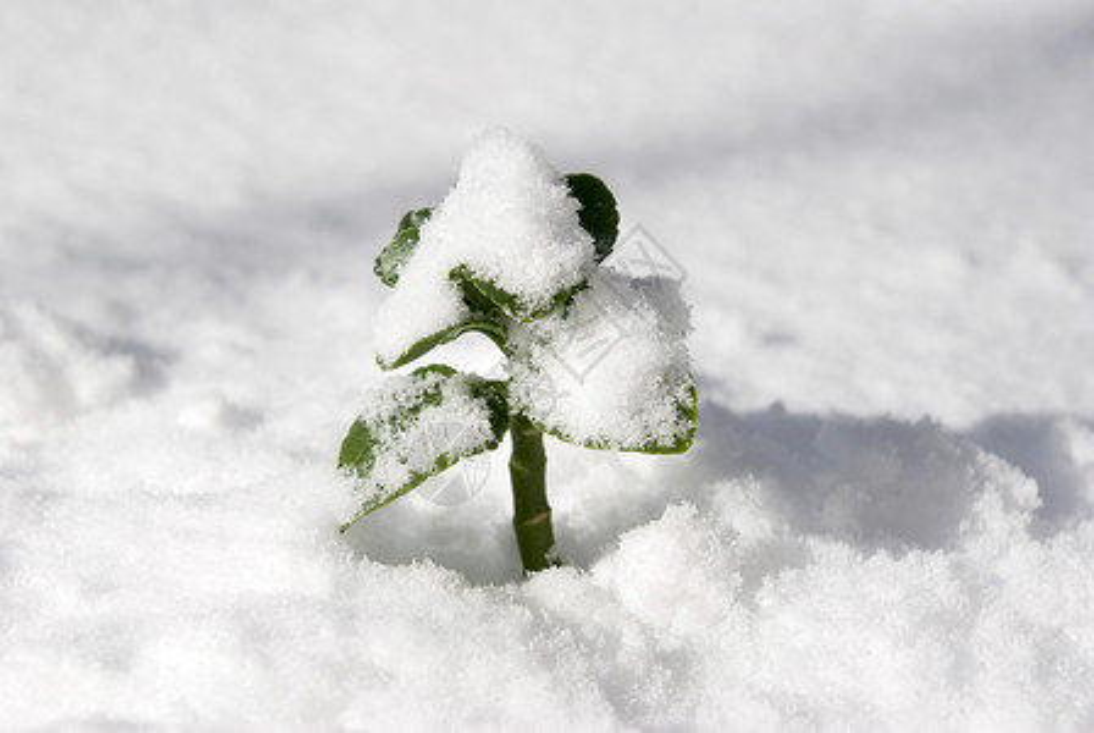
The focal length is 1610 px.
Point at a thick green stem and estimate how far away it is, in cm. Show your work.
Pixel: (531, 494)
Edges: (518, 414), (536, 570)
Apparent size = √((536 − 518)² + (570 − 414)²) = 157 px
Real size ≈ 4.2 cm
Depth = focal length × real size / apparent size = 1610 × 4.2 / 157 = 43.1 cm
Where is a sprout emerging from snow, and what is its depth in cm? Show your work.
Pixel: (540, 333)
Edges: (526, 568), (565, 177)
Apparent size = √((565 − 526)² + (568 − 177)²) = 393 px
Real size ≈ 9.8 cm
Depth = focal length × real size / apparent size = 1610 × 9.8 / 393 = 40.1 cm
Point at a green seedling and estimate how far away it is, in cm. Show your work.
Pixel: (482, 404)
Edges: (350, 526), (619, 218)
Apparent size = √((619 − 350)² + (526 − 218)²) = 409 px
Real size ≈ 10.4 cm
Depth = focal length × real size / apparent size = 1610 × 10.4 / 409 = 40.9 cm
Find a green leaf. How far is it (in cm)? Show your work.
Pixel: (421, 431)
Edges: (352, 475), (499, 382)
Apparent size = √((499 − 352)² + (475 − 382)²) = 174 px
Real size ≈ 4.4 cm
Depth = focal length × real size / apparent size = 1610 × 4.4 / 174 = 40.7 cm
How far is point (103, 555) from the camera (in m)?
0.433
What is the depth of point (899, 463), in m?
0.506
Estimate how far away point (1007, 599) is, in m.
0.436
